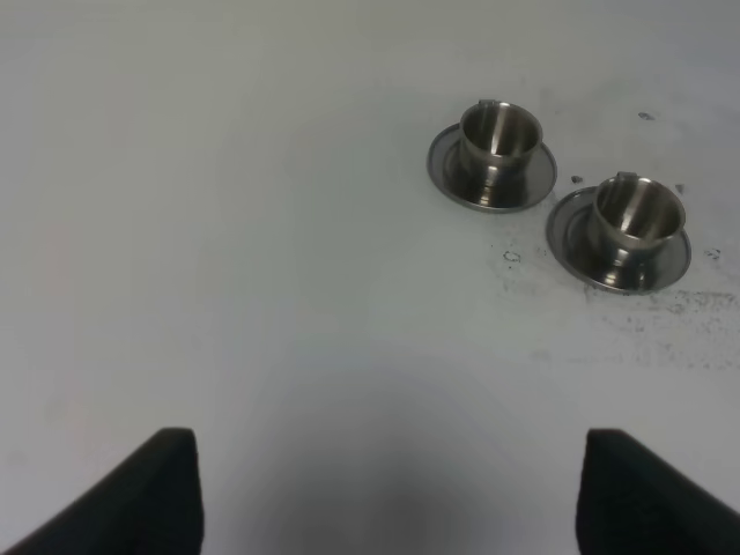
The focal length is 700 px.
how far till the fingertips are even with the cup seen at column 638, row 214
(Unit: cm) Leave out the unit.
34.4
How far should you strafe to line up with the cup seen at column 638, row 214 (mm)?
172 right
